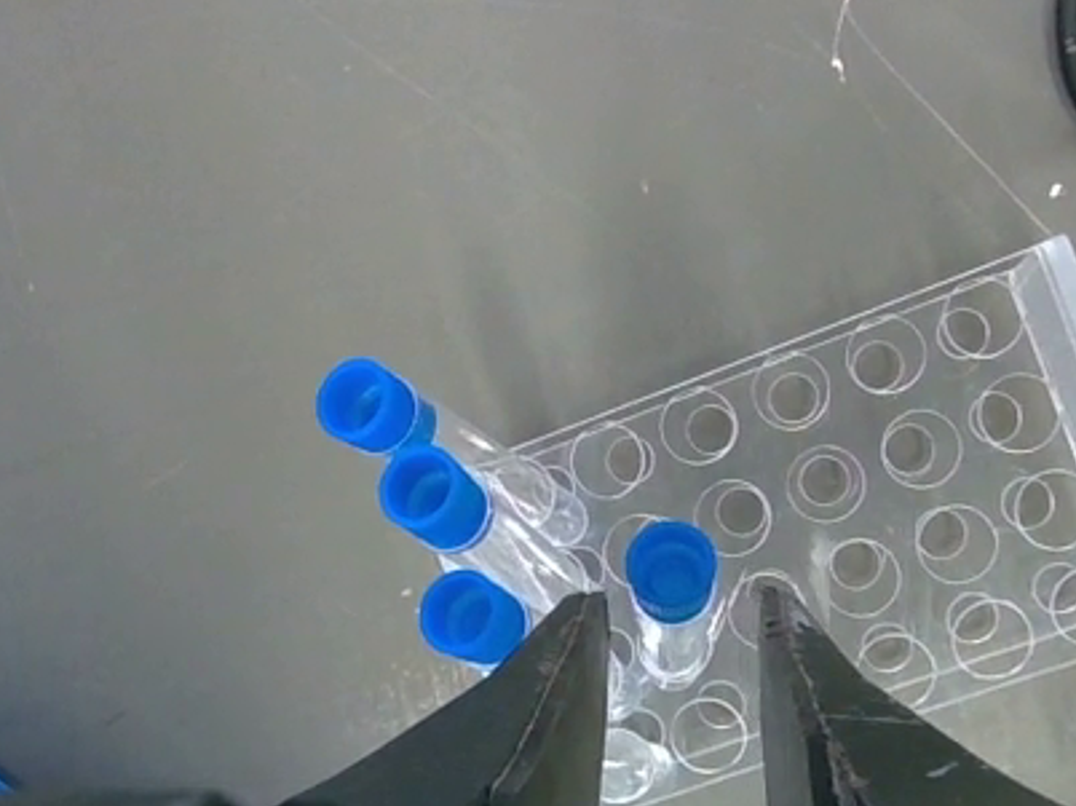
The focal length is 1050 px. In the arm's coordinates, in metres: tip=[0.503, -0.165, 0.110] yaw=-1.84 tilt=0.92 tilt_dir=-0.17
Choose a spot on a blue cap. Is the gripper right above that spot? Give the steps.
Blue cap: pixel (673, 558)
Going straight down, the gripper lands at: (682, 618)
Offset right in the image ~ -0.001 m
Offset up in the image ~ 0.009 m
Image right, in the arm's axes = (cos(yaw), sin(yaw)) = (cos(-1.84), sin(-1.84)) = (-0.266, -0.964)
Image up, in the arm's axes = (-sin(yaw), cos(yaw)) = (0.964, -0.266)
Move = offset right * image right + offset up * image up = -0.001 * (-0.266, -0.964) + 0.009 * (0.964, -0.266) = (0.009, -0.001) m
Goal = tip + move = (0.503, -0.165) + (0.009, -0.001) = (0.512, -0.166) m
Distance to move = sqrt(0.009**2 + (-0.001)**2) = 0.009 m
Lined up (within 0.02 m)? 0.009 < 0.02, so yes
